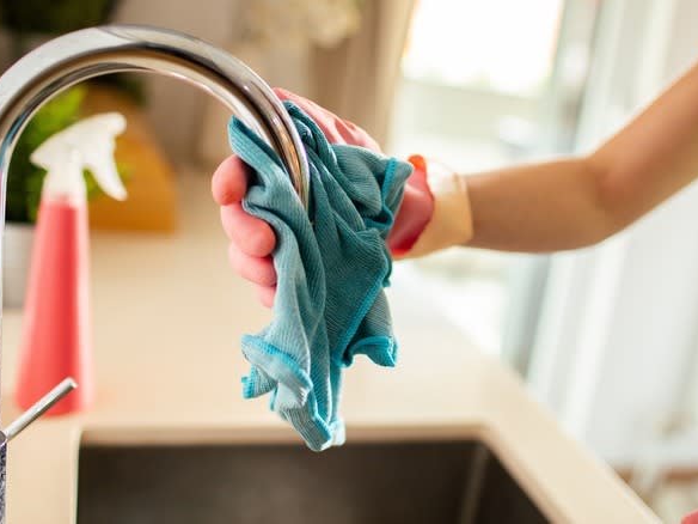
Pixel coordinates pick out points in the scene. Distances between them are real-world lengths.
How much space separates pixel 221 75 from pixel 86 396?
536 millimetres

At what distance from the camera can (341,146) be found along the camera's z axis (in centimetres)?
51

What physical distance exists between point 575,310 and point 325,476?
1.40m

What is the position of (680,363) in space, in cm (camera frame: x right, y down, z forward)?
(90, 27, 219)

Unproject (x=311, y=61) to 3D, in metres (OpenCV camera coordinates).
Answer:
(-0.09, -0.47, 1.94)

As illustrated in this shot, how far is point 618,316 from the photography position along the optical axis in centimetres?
206

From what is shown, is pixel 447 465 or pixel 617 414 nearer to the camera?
pixel 447 465

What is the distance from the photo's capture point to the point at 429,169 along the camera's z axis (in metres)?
0.67

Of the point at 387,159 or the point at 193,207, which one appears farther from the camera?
the point at 193,207

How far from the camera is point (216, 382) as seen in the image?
3.04 feet

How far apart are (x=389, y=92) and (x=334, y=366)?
4.11 feet

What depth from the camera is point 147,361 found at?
3.12 ft

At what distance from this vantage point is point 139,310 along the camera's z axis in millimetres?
1097

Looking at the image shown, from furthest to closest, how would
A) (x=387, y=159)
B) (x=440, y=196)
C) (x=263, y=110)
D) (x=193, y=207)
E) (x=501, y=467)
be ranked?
1. (x=193, y=207)
2. (x=501, y=467)
3. (x=440, y=196)
4. (x=387, y=159)
5. (x=263, y=110)

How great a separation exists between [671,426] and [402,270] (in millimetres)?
1181

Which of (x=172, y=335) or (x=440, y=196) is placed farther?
(x=172, y=335)

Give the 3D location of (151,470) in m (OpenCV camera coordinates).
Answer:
(-0.20, 0.21, 0.85)

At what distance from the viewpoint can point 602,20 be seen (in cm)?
199

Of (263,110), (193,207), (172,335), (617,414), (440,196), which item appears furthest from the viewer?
(617,414)

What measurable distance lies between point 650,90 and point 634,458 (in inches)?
39.9

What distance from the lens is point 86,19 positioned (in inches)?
66.9

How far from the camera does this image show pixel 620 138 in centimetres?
78

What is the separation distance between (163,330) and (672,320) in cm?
152
